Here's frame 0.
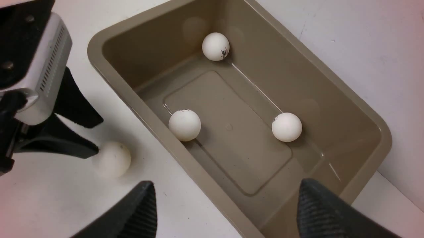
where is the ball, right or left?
right

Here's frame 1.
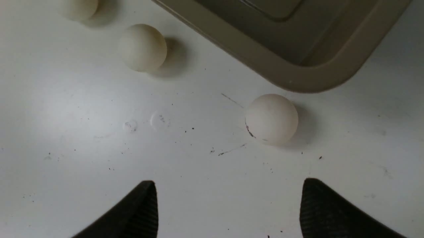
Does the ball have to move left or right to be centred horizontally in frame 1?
right

